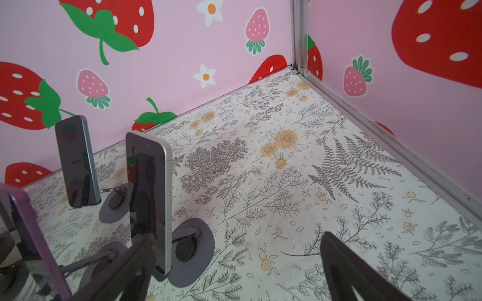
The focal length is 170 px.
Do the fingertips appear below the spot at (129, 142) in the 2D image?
yes
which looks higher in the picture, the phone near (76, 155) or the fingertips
the phone near (76, 155)
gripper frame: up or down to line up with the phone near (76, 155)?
down
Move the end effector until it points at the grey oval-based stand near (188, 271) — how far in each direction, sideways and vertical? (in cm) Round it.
left: 7; down: 17
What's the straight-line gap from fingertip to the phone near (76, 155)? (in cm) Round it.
35
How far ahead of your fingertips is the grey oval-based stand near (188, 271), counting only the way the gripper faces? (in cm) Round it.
8
